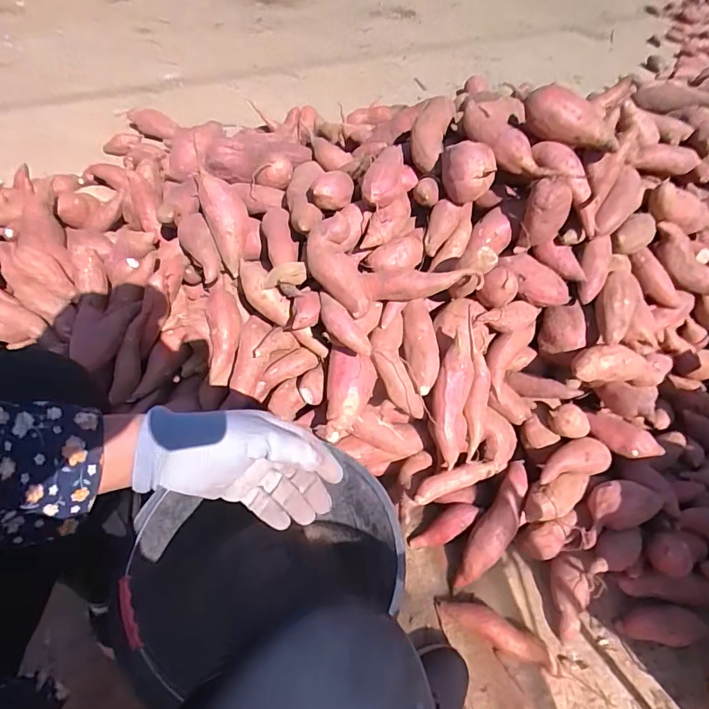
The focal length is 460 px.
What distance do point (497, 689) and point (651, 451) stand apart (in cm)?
39.1

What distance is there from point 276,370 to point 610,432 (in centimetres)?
51.8

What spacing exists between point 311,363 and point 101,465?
0.446 metres

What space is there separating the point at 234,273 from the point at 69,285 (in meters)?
0.317

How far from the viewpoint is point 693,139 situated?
0.830 m

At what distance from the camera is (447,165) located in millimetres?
667

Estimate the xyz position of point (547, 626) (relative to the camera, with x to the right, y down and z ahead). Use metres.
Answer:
(0.274, 0.387, 0.655)

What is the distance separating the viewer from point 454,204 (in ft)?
2.192

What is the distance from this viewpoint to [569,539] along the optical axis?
0.653 meters

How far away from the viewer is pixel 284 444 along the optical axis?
1.133ft

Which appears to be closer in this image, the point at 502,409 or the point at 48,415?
the point at 48,415

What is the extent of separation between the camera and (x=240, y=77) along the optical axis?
1824 mm

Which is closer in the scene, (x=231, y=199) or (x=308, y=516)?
(x=308, y=516)

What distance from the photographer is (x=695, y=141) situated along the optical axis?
0.829 m

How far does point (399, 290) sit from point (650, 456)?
0.438 metres

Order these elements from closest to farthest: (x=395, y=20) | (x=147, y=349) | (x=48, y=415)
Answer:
1. (x=48, y=415)
2. (x=147, y=349)
3. (x=395, y=20)

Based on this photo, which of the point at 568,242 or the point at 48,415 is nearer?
the point at 48,415

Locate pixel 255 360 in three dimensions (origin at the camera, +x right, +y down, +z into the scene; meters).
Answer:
(-0.152, 0.009, 0.704)

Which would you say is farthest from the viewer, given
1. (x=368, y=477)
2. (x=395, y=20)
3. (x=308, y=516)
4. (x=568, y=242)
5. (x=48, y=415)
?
(x=395, y=20)

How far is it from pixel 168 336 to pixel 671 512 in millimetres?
822

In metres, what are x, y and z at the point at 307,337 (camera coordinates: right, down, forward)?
(-0.073, -0.027, 0.717)

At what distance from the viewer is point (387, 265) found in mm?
663

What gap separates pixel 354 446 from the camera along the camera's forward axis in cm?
71.1
